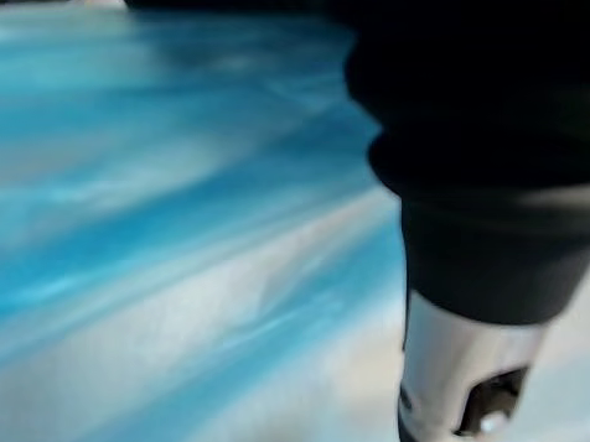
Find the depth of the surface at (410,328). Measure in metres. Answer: 0.094 metres
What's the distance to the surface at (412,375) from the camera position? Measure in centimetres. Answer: 9.7 centimetres
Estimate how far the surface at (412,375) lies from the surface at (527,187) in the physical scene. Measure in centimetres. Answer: 6.0 centimetres
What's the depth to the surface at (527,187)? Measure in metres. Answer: 0.062 metres
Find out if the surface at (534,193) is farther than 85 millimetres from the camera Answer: No
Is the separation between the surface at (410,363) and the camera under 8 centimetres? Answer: No
